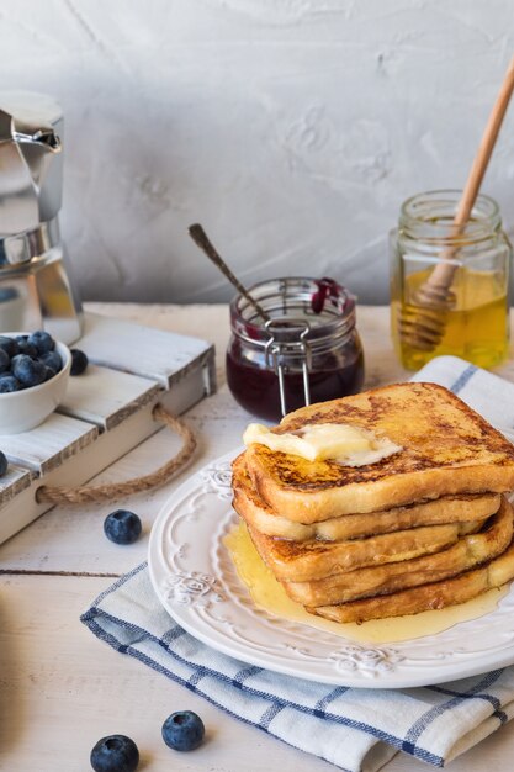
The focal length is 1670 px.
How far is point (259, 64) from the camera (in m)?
0.995
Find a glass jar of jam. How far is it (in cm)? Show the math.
Location: (293, 347)
Endpoints: (237, 401), (348, 292)
Apparent size = √((348 − 237)² + (401 − 292)²) = 156 px
Actual size ≈ 8.3 cm
Distance = focal length × actual size ÷ apparent size = 1670 × 8.3 ÷ 156 = 88.9 cm
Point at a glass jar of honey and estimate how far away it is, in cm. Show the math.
Location: (460, 280)
Endpoints: (445, 190), (452, 354)
Apparent size = √((452 − 445)² + (354 − 190)²) = 164 px
Actual size ≈ 9.2 cm
Distance = focal length × actual size ÷ apparent size = 1670 × 9.2 ÷ 164 = 93.7 cm
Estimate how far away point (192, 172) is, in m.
1.041
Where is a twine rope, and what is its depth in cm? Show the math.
Location: (130, 484)
Endpoints: (40, 502), (195, 438)
Apparent size = √((195 − 40)² + (502 − 438)²) = 168 px
Actual size ≈ 8.5 cm
Distance = focal length × actual size ÷ apparent size = 1670 × 8.5 ÷ 168 = 84.5 cm
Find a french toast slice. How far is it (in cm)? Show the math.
Location: (355, 521)
Endpoints: (234, 508), (493, 513)
Apparent size = √((493 − 234)² + (513 − 508)²) = 259 px
Actual size ≈ 11.2 cm
Distance = focal length × actual size ÷ apparent size = 1670 × 11.2 ÷ 259 = 72.2 cm
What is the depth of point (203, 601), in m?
0.734
